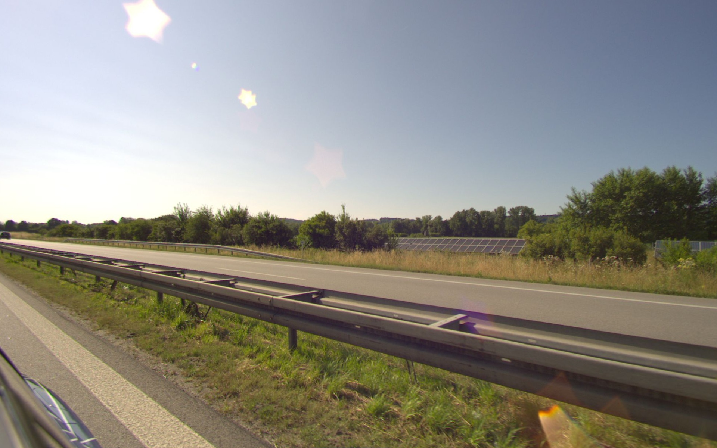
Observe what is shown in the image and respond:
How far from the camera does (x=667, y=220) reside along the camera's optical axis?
6014cm

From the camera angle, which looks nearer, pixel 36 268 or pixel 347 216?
pixel 36 268

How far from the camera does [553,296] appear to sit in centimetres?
976

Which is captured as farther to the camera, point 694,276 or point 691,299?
point 694,276

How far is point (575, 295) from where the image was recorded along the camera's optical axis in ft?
33.9

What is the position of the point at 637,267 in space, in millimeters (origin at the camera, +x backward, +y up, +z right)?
(-18159, -2105, 13867)

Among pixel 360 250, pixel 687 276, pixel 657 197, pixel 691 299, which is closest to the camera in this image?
pixel 691 299

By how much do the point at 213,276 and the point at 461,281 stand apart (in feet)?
29.4

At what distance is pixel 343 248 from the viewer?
33117 mm

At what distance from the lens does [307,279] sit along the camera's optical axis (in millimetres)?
13106

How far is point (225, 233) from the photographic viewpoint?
45635 mm

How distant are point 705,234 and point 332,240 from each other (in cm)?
6229

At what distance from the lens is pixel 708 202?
6450 centimetres

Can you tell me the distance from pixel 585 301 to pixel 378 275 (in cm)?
778

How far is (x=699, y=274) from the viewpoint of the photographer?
54.8 ft

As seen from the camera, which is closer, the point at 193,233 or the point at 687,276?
the point at 687,276

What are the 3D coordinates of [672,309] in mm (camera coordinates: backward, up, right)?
(-8035, -1816, 6891)

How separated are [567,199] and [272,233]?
59234 millimetres

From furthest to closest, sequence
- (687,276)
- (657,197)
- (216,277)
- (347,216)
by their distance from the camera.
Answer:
(657,197) > (347,216) > (687,276) > (216,277)

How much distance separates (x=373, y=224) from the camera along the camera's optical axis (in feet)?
109

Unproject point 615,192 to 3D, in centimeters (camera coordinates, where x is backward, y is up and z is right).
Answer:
(-6521, 522, 4603)

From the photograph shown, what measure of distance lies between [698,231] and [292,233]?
223 feet

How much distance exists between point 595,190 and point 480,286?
231 feet
